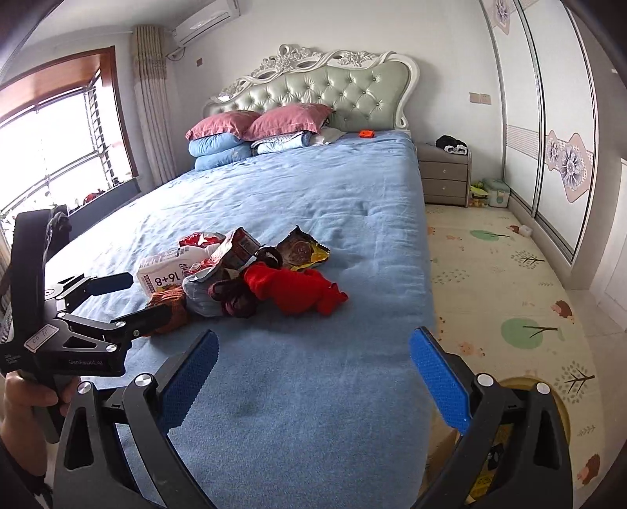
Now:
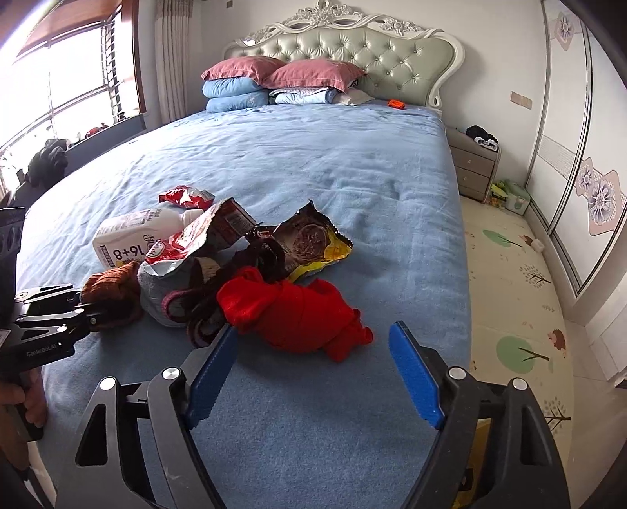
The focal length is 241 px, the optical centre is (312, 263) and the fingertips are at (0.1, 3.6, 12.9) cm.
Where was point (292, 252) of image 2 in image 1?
[288, 260]
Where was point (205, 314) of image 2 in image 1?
[237, 293]
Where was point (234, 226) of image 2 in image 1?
[246, 248]
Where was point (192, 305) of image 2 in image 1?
[227, 291]
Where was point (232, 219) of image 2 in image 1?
[243, 243]
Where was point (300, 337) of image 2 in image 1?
[297, 297]
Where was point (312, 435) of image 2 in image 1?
[314, 359]
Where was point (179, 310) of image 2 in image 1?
[220, 294]
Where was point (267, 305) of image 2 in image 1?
[274, 276]
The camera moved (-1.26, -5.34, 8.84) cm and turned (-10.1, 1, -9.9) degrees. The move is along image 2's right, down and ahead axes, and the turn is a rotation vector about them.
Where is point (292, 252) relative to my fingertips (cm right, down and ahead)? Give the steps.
In image 1: (288, 260)
Lens distortion: small
Without the rotation = (288, 260) rotated by (10.1, -1, 9.9) degrees = (288, 213)
Parallax in y = 213 - 252 = -39 px
Pixels from centre = 213 - 263 = -50 px
Depth = (focal length * move down - pixels from centre * move ahead) / parallax = (241 * (-5.34) - (-50) * 8.84) / (-39) = (-1286.94 - (-442)) / (-39) = -844.94 / (-39) = 21.7 cm
Right of the camera = (x - centre x) * depth / focal length = (292 - 312) * 21.7 / 241 = -1.8 cm
Down from the camera = (y - centre y) * depth / focal length = (252 - 263) * 21.7 / 241 = -1.0 cm
From the fingertips = (right, down, depth) - fingertips = (-1.8, -1.0, 21.7) - (0.1, 3.6, 12.9) = (-1.9, -4.6, 8.8) cm
Would closing now pinch that exact spot? no
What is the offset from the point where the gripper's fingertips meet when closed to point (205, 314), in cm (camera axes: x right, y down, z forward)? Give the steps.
In image 1: (237, 293)
Lens distortion: small
Without the rotation = (237, 293) rotated by (10.1, -1, 9.9) degrees = (232, 237)
Parallax in y = 237 - 314 = -77 px
Pixels from centre = 237 - 263 = -26 px
Depth = (focal length * move down - pixels from centre * move ahead) / parallax = (241 * (-5.34) - (-26) * 8.84) / (-77) = (-1286.94 - (-229.84)) / (-77) = -1057.1 / (-77) = 13.7 cm
Right of the camera ≈ -6.6 cm
Down from the camera ≈ 3.2 cm
From the fingertips = (right, down, depth) - fingertips = (-6.6, 3.2, 13.7) - (0.1, 3.6, 12.9) = (-6.7, -0.4, 0.8) cm
Would closing now pinch that exact spot? no
